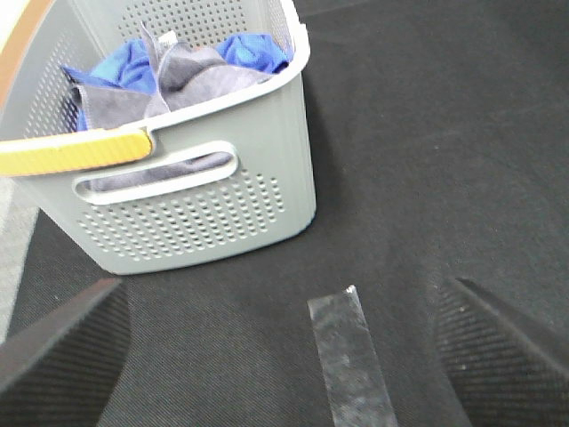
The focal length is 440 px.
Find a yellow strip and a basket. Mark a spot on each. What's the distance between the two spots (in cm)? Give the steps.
Yellow strip: pixel (76, 152), depth ≈ 28.9 cm
Basket: pixel (214, 221), depth ≈ 38.1 cm
Difference in the image plane ≈ 9.2 cm
Depth difference = 38.1 − 28.9 = 9.2 cm
Total distance = √(difference in the image plane² + depth difference²) = √(9.2² + 9.2²) = 13.0 cm
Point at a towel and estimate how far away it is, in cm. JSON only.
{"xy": [191, 72], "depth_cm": 45.8}
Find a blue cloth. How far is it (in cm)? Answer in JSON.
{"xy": [253, 49], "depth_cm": 50.8}
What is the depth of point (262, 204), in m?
0.381
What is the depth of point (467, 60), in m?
0.577
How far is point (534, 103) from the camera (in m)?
0.507
